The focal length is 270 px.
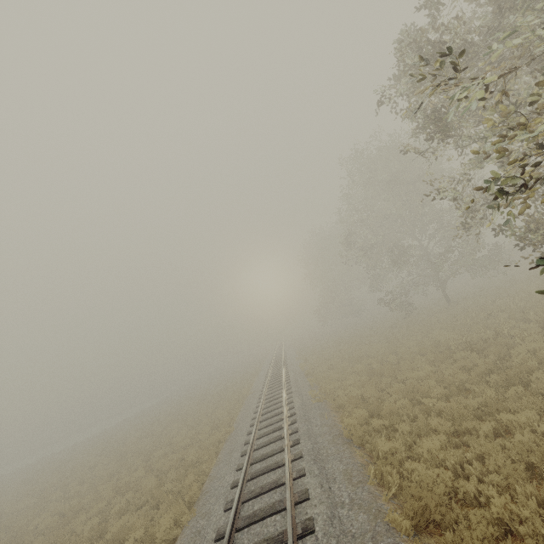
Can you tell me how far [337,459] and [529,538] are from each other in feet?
15.7

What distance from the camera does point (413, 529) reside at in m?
5.12

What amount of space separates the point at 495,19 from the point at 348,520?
41.3 ft

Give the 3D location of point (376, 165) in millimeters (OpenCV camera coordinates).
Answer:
(9361, -9590, 24453)

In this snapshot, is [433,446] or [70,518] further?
[70,518]

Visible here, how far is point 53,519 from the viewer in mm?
13195

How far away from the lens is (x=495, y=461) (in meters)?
6.16

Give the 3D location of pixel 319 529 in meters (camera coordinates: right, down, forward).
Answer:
(0.98, 5.34, 5.63)

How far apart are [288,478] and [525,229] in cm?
1005

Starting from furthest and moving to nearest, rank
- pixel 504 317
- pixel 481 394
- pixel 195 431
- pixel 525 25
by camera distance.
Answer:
pixel 195 431 → pixel 504 317 → pixel 481 394 → pixel 525 25

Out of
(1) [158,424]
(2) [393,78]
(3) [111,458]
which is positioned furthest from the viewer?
(1) [158,424]

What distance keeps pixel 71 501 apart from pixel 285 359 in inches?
936

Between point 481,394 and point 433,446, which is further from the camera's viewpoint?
point 481,394

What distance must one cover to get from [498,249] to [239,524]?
29.7 m

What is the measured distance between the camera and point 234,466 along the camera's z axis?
1029 centimetres

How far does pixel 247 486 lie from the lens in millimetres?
8445

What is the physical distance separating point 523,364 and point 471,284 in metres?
29.2

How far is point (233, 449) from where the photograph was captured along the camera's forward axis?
489 inches

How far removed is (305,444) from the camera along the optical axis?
31.6ft

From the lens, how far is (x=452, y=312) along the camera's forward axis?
2270 cm

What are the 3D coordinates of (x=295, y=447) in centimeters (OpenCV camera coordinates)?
(83, 626, 970)
